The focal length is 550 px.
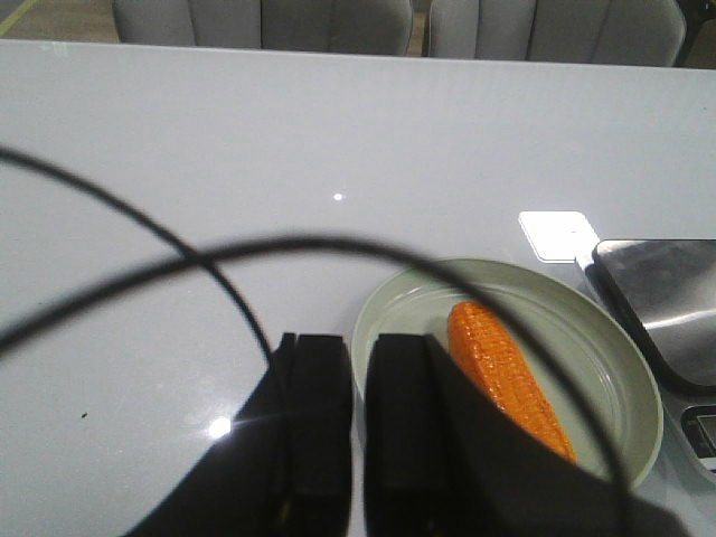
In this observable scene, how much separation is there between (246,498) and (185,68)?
2.416ft

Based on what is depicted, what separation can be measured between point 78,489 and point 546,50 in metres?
1.10

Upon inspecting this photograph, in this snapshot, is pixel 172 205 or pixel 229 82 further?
pixel 229 82

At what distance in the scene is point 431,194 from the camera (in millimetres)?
553

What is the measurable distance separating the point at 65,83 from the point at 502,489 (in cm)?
73.6

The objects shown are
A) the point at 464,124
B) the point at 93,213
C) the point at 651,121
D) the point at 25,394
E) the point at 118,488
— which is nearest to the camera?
the point at 118,488

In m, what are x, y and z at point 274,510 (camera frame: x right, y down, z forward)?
(-0.011, 0.033, 0.069)

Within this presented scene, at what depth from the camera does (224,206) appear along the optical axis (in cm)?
50.8

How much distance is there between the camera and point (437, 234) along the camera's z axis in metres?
0.50

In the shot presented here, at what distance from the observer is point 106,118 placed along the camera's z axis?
2.000 ft

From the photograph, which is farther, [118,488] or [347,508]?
[118,488]

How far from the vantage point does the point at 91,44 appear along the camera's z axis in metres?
0.75

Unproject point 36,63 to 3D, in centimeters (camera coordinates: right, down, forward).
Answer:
(-40.5, -22.6, 69.4)

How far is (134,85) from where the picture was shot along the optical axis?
2.208 feet

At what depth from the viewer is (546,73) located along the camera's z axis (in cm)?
81.5

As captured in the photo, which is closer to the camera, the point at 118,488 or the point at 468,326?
the point at 118,488

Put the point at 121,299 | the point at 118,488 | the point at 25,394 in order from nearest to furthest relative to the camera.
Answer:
the point at 118,488 → the point at 25,394 → the point at 121,299

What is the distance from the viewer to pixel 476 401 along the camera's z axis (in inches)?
3.37

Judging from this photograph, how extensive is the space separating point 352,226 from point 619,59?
0.83m

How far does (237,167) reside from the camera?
0.56 m

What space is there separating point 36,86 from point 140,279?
0.37 m

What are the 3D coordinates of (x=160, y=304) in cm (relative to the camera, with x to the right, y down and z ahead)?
(-14.8, 4.6, 41.0)

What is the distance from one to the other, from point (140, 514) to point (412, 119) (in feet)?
1.68
